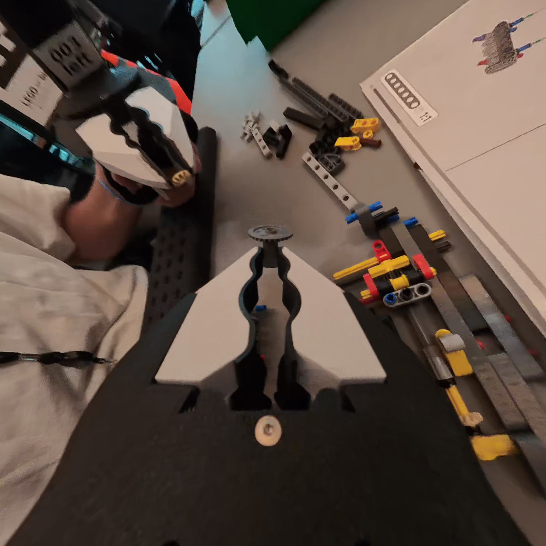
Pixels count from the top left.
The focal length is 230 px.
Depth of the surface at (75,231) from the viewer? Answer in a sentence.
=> The surface at (75,231) lies at roughly 0.368m from the camera.
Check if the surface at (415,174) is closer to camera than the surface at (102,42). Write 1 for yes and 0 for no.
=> 1
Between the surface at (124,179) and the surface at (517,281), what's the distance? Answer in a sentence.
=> The distance separating the surface at (124,179) and the surface at (517,281) is roughly 0.270m.
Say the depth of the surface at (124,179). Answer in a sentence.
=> The surface at (124,179) sits 0.198m from the camera.
